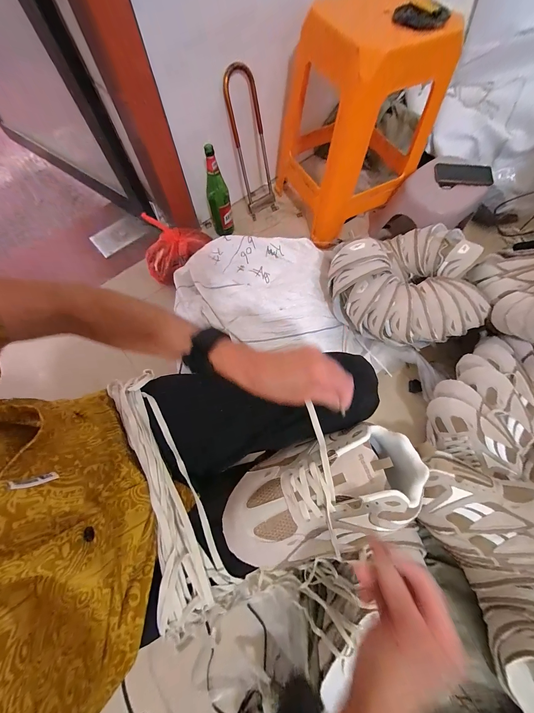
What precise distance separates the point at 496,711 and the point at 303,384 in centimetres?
67.3

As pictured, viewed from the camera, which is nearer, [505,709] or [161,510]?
[161,510]

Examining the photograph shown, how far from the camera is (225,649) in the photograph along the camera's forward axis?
1.800 feet

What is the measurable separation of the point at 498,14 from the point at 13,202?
1689 millimetres

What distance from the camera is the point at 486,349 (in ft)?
2.047

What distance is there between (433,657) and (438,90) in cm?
105.4

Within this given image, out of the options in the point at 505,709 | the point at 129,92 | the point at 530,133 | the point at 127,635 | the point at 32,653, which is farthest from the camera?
the point at 530,133

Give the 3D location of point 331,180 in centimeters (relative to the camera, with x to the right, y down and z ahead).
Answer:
(19.0, -51.4, 74.7)

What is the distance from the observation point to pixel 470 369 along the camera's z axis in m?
0.596

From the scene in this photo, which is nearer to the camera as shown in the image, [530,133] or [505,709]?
[505,709]

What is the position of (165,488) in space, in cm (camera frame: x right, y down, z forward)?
(-12.5, 16.4, 31.9)

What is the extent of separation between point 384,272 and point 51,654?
0.770 metres

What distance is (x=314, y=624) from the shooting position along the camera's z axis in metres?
0.492

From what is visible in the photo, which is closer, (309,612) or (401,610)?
(401,610)

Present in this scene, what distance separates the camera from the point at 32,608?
18.6 cm

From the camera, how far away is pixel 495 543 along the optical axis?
1.477ft

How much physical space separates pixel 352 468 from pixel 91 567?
27.9cm

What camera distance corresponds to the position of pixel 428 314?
0.624 m

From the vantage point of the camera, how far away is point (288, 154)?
2.927ft

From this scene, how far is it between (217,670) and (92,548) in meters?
0.573

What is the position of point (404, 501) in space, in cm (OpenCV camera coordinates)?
(15.7, 16.6, 29.4)

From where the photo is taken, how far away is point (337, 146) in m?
0.669

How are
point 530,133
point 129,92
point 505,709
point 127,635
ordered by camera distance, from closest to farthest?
point 127,635 → point 505,709 → point 129,92 → point 530,133
